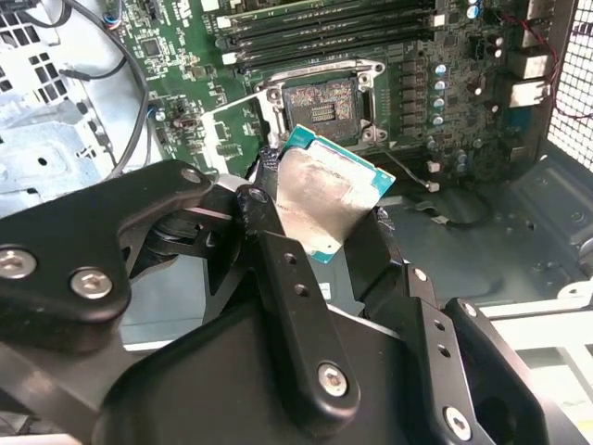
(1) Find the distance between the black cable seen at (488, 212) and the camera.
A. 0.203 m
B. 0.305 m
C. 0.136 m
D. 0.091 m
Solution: B.
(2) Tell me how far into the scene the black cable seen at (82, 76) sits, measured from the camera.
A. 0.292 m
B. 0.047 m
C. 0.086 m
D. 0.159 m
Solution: A.
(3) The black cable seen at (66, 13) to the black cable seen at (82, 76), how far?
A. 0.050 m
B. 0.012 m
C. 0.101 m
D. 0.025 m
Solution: A.
